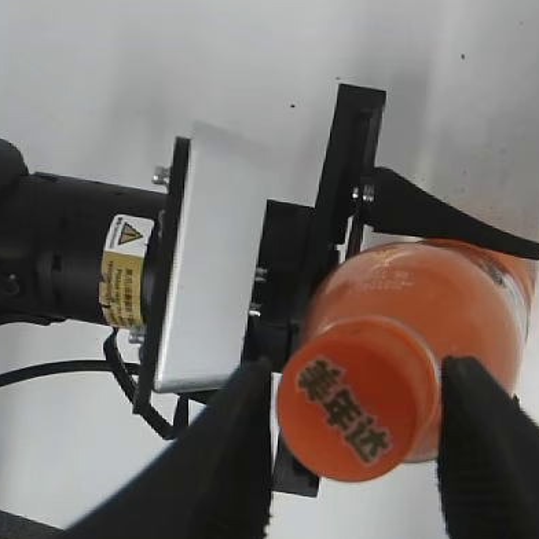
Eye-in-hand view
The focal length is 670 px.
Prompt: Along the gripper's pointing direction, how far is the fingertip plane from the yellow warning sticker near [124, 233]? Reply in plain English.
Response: About 13.0 cm, forward only.

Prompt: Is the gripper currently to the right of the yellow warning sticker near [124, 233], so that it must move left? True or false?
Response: true

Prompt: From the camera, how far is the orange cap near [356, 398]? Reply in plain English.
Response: Close to 12.5 cm.

